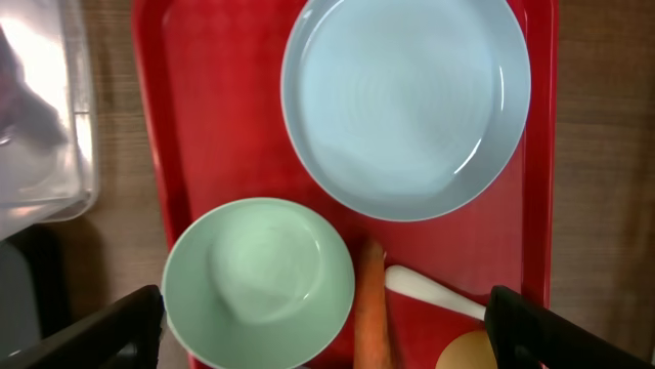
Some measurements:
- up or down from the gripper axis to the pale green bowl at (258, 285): down
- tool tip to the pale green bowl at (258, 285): 17 centimetres
